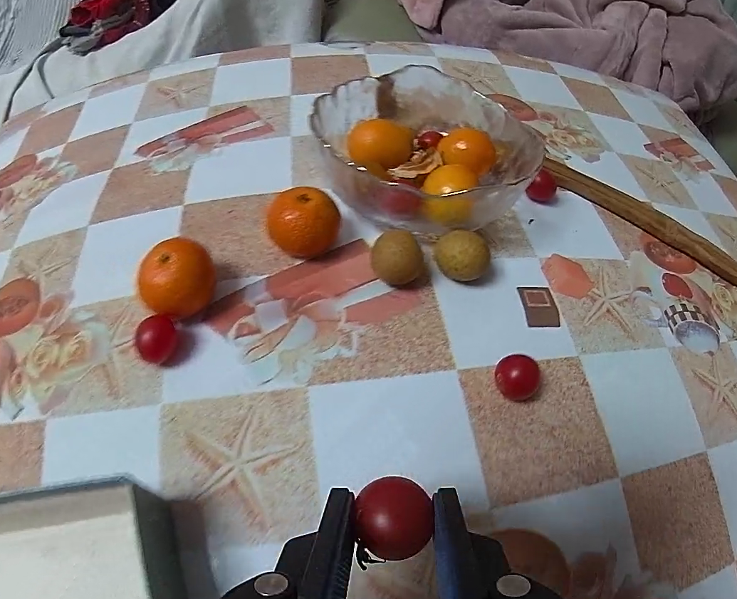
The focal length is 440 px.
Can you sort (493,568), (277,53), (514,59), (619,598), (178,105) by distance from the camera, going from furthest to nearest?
1. (514,59)
2. (277,53)
3. (178,105)
4. (619,598)
5. (493,568)

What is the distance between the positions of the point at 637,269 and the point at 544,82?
0.24 m

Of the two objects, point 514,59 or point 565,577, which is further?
point 514,59

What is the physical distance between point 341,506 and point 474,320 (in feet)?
0.42

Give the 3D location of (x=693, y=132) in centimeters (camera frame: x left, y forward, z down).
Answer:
(-36.9, 38.8, -22.1)

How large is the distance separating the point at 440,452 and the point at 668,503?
0.388ft

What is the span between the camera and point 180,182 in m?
0.26

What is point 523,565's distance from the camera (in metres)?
0.14

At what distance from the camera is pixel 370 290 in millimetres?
216

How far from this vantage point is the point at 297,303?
209 millimetres

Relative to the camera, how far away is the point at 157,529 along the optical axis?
12.7 cm

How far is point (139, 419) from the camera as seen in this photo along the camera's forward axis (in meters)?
0.17

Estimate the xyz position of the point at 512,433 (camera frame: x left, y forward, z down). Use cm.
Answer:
(-6.2, 17.5, 5.6)

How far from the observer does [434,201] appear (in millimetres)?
198

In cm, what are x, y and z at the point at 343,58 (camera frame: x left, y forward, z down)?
(2.5, 36.0, -22.4)

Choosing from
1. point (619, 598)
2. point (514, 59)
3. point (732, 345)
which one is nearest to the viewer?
point (619, 598)

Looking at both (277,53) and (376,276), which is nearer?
(376,276)

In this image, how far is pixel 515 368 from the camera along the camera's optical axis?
175 millimetres

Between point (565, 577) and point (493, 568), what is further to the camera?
point (565, 577)

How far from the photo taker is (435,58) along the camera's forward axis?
0.37 m

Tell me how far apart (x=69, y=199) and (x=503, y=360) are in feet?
0.98

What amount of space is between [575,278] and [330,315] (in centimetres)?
13.8

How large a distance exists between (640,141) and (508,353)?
12.01 inches
